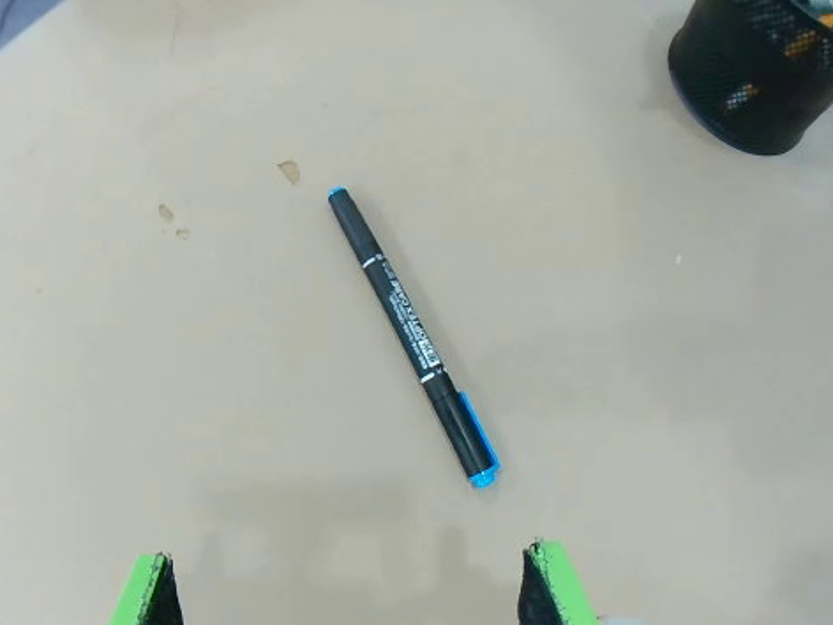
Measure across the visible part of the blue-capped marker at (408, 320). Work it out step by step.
Real size ≈ 13.2 cm
Opposite edges: (341, 187), (490, 483)
Size in the image = √((490 − 341)² + (483 − 187)²) = 331 px
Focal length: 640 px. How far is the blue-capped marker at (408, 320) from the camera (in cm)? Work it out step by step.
Depth = focal length × real size ÷ size in the image = 640 × 13.2 ÷ 331 = 25.5 cm
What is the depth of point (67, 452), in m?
0.27
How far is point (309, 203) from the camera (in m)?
0.26
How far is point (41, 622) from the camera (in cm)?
26.2
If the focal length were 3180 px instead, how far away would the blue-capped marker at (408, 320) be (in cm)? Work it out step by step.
Depth = focal length × real size ÷ size in the image = 3180 × 13.2 ÷ 331 = 126.8 cm
